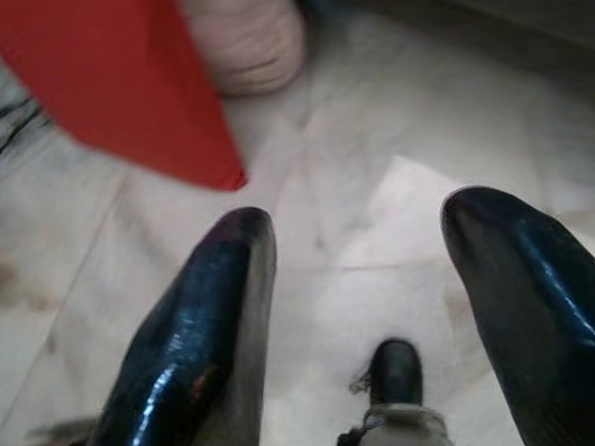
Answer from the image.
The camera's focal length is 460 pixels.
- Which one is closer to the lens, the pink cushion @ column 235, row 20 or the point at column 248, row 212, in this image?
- The point at column 248, row 212
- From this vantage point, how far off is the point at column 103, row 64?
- 49.6 cm
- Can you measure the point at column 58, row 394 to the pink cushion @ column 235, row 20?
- 69.1 cm
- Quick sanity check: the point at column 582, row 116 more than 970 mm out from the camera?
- No
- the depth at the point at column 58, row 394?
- 80.6 cm
